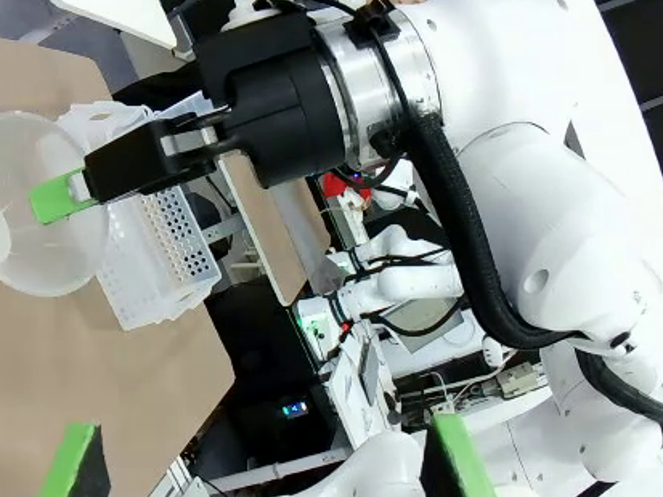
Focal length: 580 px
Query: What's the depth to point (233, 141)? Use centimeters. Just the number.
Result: 28.7
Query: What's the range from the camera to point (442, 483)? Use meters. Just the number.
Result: 0.129
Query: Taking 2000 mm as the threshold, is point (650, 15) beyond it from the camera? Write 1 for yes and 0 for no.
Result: 1
